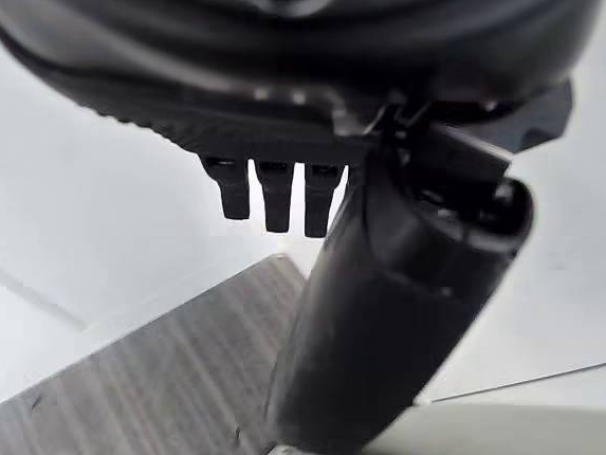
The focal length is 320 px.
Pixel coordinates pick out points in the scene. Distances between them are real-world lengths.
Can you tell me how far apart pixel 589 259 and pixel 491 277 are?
288 millimetres

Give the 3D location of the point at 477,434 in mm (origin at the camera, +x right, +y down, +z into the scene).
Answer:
(102, 121, 180)

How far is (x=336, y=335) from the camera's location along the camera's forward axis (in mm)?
67

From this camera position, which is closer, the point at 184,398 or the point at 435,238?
the point at 435,238

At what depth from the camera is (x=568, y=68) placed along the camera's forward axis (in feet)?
0.23

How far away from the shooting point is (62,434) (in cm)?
59.8

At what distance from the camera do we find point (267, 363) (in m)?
0.66

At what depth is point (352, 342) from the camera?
0.217 ft

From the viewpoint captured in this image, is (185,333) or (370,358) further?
(185,333)

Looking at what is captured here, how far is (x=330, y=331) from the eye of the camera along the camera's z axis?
68 millimetres

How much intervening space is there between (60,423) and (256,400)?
1.156 ft

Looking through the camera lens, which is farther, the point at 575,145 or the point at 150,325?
the point at 150,325

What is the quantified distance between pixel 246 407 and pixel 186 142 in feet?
2.13

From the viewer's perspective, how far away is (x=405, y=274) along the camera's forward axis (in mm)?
54

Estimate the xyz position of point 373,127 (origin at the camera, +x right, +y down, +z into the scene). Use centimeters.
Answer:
(1.3, -1.9, 6.0)

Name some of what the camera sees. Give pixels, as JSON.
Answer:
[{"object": "grey floor", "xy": [132, 388]}]

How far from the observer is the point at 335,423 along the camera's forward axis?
0.08 meters

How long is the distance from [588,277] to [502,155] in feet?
0.99
